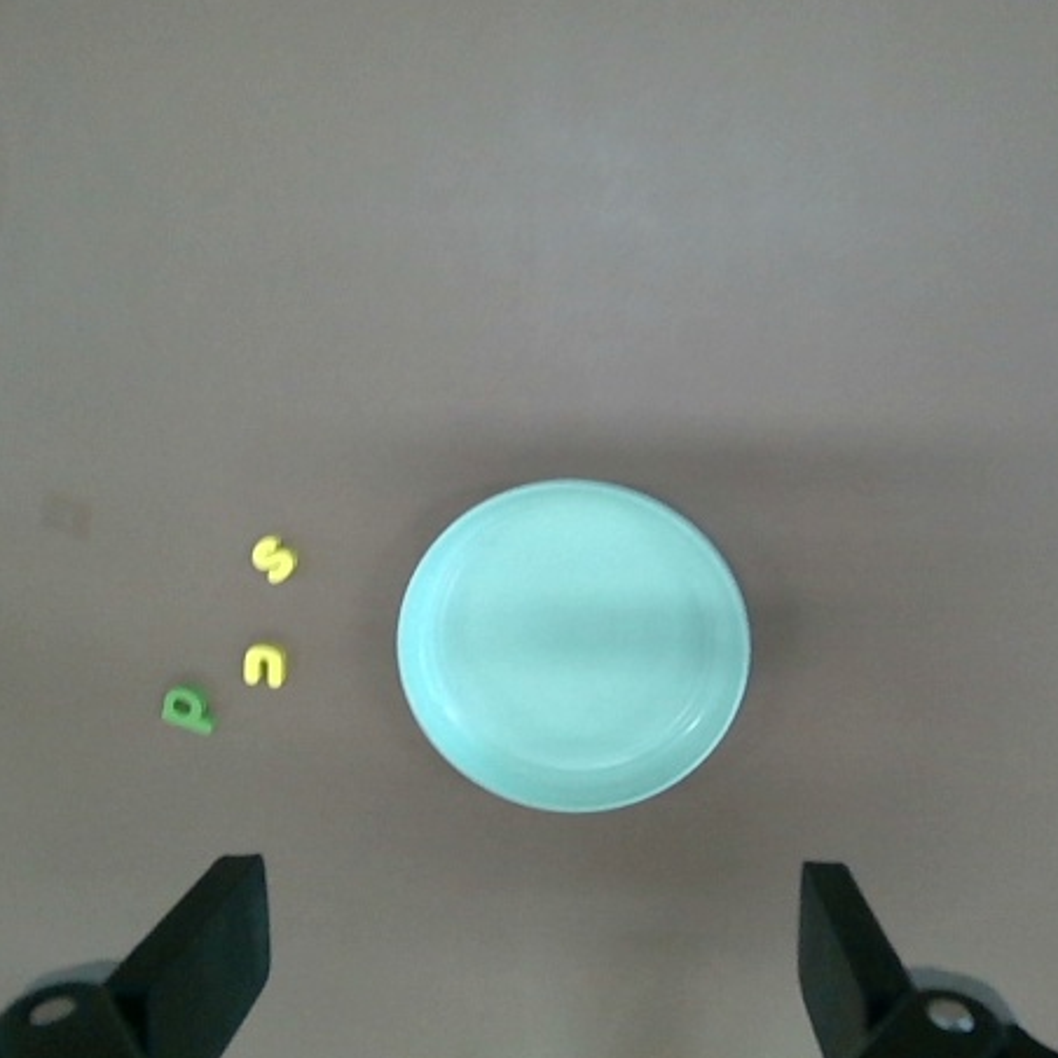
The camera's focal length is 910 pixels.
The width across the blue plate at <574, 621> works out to 197 millimetres.
